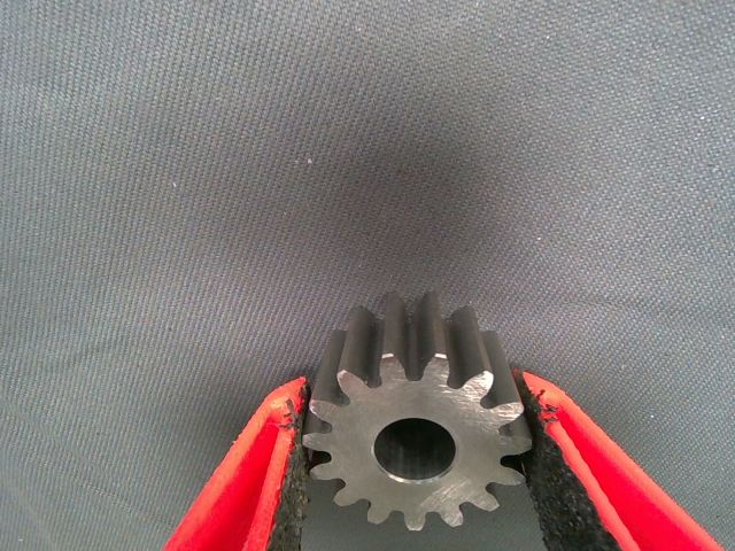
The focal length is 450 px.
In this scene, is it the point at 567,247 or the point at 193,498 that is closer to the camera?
the point at 567,247

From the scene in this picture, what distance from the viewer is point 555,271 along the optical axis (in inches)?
3.63

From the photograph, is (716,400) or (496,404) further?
(716,400)

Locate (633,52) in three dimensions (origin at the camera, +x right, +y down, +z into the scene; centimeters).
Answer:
(4.5, -4.0, 7.5)

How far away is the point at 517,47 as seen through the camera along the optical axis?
76 mm

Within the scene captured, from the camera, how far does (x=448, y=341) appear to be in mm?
86

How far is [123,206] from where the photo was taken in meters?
0.09

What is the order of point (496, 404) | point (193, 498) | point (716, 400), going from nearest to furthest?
1. point (496, 404)
2. point (716, 400)
3. point (193, 498)

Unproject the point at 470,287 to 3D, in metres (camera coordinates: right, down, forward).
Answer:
(0.021, 0.001, 0.094)

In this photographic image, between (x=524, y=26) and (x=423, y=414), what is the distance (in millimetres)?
69

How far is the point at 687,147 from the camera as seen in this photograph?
81 millimetres

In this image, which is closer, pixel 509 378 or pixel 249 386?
pixel 509 378

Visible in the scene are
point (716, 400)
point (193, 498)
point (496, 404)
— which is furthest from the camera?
point (193, 498)

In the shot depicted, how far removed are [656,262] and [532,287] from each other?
0.03m

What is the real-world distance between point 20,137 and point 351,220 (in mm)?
69

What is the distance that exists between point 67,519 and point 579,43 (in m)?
0.18

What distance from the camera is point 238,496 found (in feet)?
0.22

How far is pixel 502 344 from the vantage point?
3.93 inches

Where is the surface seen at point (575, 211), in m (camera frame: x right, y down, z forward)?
(0.040, -0.014, 0.087)

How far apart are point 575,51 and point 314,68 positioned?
46 millimetres

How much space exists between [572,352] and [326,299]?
0.186ft

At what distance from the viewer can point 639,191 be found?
3.33 inches

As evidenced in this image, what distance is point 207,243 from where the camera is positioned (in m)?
0.10
